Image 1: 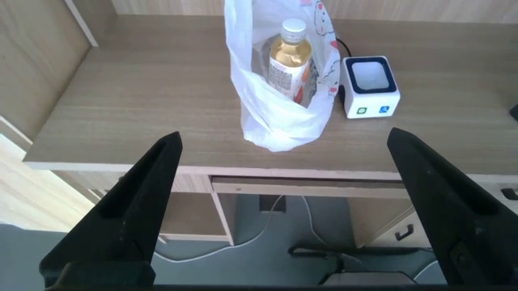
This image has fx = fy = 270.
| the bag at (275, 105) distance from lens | 38.6 cm |
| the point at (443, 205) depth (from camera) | 9.0 cm |
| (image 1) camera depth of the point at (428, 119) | 54.3 cm |
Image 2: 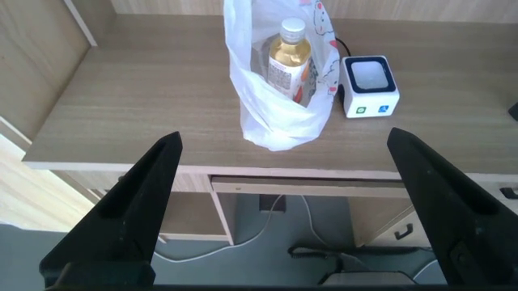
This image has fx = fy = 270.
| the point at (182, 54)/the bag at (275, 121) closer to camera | the bag at (275, 121) |
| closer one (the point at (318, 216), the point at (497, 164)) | the point at (497, 164) |
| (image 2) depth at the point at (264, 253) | 106.2 cm |
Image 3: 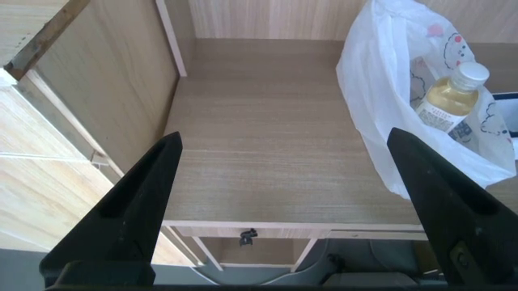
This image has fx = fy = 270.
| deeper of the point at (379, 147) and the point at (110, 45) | the point at (379, 147) |
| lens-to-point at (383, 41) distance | 39.0 cm |
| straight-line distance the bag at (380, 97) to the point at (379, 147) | 8.9 cm |
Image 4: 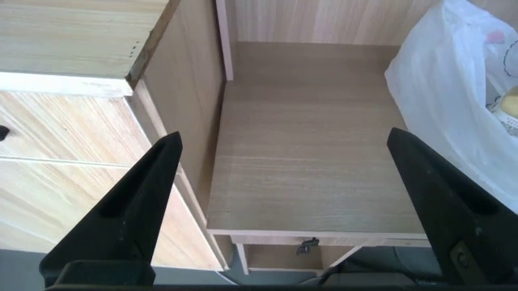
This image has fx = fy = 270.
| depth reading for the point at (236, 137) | 50.2 cm |
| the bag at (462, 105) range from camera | 38.1 cm |
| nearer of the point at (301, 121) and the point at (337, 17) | the point at (301, 121) |
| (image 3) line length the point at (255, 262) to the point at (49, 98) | 83.7 cm |
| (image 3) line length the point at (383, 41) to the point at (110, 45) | 38.2 cm |
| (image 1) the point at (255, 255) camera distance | 105.8 cm |
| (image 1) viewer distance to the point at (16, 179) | 64.5 cm |
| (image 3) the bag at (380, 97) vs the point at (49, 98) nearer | the point at (49, 98) |
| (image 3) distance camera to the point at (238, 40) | 67.0 cm |
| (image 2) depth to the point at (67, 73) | 59.9 cm |
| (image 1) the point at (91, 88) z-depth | 57.5 cm |
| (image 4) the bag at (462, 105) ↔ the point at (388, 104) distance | 18.0 cm |
